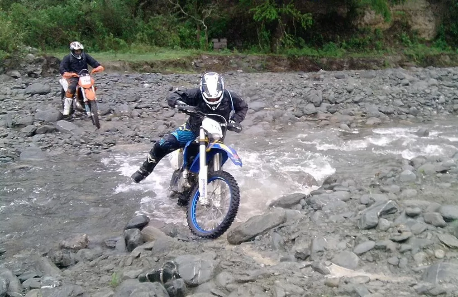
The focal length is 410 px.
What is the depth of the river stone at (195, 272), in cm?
356.4
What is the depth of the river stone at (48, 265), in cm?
393.4
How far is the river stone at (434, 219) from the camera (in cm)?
420.7
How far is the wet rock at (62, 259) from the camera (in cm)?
433.2
